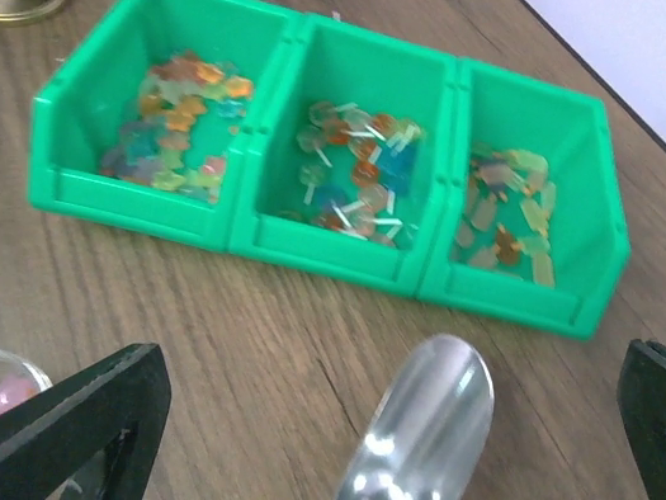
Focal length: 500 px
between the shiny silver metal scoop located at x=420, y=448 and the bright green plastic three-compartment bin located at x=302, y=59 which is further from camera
the bright green plastic three-compartment bin
